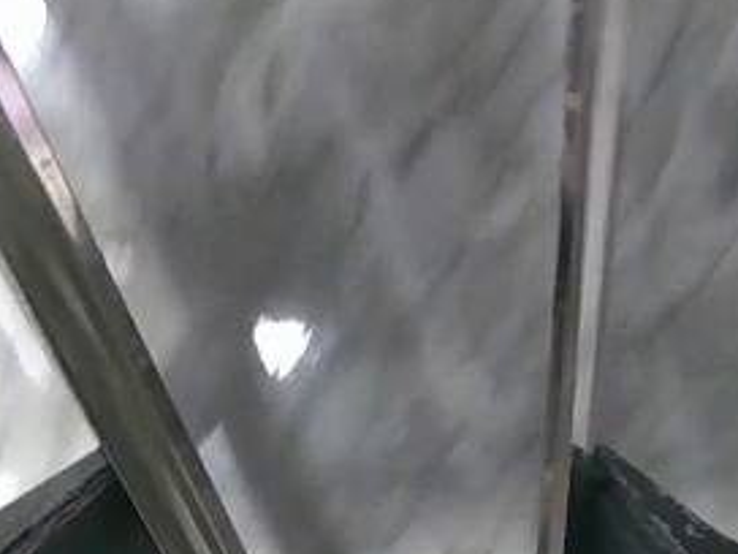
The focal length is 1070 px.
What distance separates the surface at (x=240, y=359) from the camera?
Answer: 14.6 cm.
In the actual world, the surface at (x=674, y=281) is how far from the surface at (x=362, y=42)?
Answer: Roughly 5.0 cm.
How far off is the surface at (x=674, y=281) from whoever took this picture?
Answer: It's roughly 13.6 cm from the lens.
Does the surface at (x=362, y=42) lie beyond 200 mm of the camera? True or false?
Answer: False
